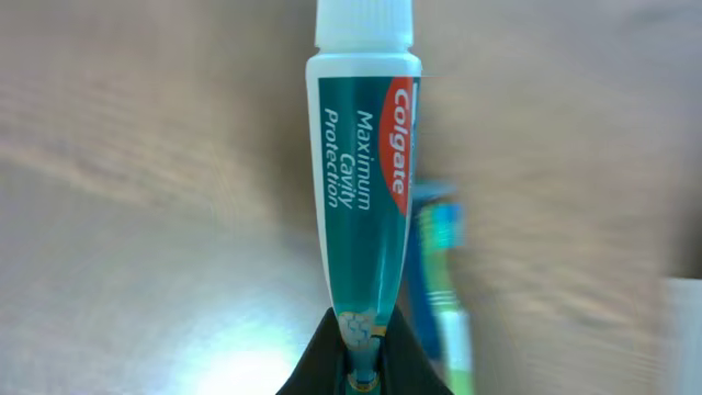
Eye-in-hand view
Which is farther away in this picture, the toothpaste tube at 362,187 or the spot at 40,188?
Probably the spot at 40,188.
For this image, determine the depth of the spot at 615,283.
Close to 0.265 m.
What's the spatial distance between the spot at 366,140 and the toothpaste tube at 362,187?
That's roughly 0.009 m.
